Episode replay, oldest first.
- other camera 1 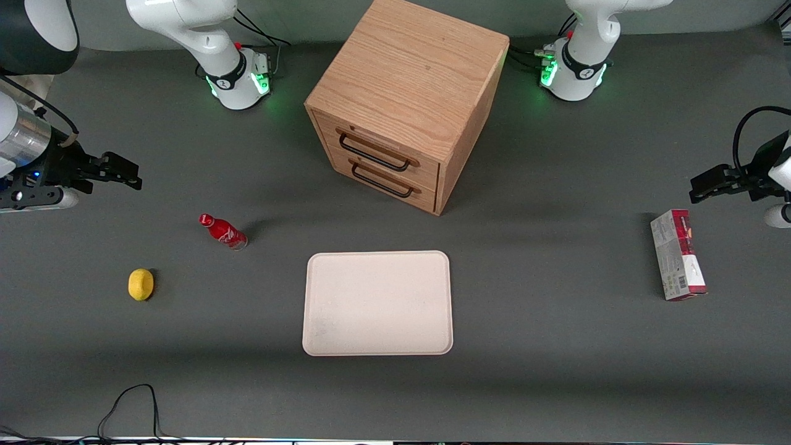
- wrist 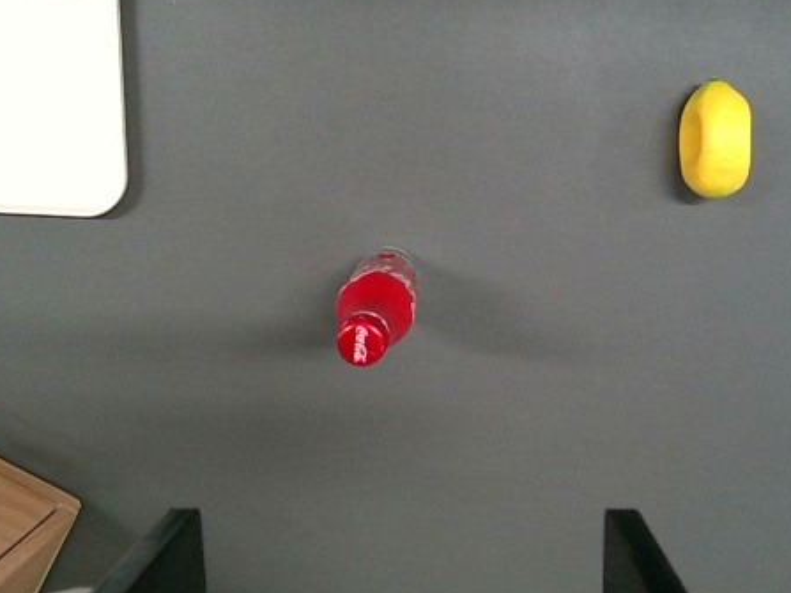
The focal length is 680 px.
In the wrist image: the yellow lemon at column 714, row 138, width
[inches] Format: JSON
{"result_in": 2.1}
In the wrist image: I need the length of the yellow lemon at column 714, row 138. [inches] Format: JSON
{"result_in": 3.4}
